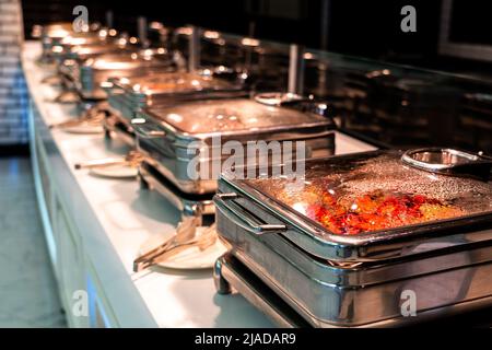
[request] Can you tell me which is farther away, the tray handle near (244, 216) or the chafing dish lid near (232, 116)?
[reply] the chafing dish lid
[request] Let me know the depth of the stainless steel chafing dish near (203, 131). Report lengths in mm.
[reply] 2212mm
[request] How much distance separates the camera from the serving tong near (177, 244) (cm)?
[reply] 209.0cm
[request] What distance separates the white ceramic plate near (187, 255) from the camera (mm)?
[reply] 2102mm
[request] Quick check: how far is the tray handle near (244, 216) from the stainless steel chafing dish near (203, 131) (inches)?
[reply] 19.4in
